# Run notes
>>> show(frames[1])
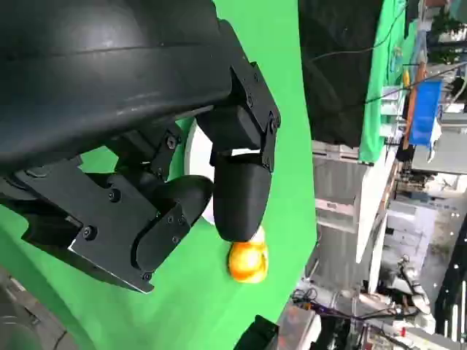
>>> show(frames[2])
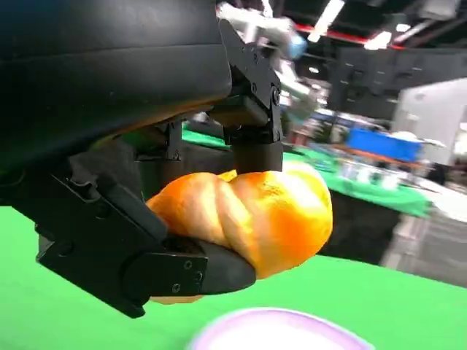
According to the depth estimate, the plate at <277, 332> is 280mm from the camera.
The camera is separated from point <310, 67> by 4237mm.
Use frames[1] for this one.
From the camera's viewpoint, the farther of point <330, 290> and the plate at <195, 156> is point <330, 290>.
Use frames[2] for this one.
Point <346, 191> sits 922mm from the camera.
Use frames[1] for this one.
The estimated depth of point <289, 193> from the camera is 654mm.
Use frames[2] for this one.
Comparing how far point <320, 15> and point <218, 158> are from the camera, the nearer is point <218, 158>.
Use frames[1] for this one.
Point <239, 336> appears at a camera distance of 546mm.
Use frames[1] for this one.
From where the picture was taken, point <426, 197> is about 5954mm away.
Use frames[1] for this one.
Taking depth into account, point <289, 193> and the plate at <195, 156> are 364mm apart.
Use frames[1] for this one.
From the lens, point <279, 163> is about 580mm away.
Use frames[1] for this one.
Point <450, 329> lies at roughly 4560mm from the camera.
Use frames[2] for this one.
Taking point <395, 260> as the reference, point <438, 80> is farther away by 917mm.
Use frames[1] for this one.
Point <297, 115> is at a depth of 624mm.
